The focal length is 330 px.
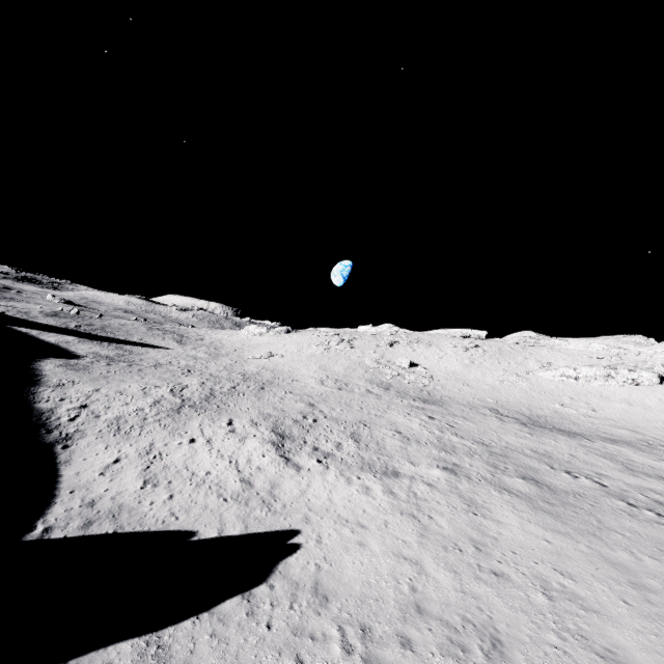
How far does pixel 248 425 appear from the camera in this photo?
2278 centimetres

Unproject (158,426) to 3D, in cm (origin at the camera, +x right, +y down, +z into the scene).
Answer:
(-1096, 599, 2094)

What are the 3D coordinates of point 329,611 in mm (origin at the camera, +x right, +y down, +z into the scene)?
(-66, 7106, 8438)

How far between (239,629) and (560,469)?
18418 millimetres

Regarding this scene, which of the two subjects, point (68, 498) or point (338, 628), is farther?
point (68, 498)

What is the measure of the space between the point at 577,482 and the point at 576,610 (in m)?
10.2

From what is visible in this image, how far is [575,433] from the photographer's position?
92.8 feet

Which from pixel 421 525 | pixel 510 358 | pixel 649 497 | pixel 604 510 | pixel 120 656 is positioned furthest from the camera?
pixel 510 358

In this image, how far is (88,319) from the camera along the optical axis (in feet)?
201

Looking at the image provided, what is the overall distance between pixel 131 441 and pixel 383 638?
1661cm

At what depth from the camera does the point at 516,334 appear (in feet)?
208

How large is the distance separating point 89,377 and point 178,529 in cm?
2282

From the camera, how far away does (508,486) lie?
636 inches

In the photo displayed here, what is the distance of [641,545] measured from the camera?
459 inches

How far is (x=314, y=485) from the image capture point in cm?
1582

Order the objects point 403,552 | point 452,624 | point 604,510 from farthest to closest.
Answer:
point 604,510
point 403,552
point 452,624

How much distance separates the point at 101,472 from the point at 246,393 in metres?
15.4

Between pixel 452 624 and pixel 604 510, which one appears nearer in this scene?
pixel 452 624

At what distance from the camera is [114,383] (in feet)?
91.7

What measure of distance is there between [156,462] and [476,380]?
129 feet

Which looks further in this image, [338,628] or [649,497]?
[649,497]

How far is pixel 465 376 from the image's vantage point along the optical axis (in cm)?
4559

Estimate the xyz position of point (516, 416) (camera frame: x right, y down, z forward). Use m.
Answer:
(17.87, 8.21, 32.22)
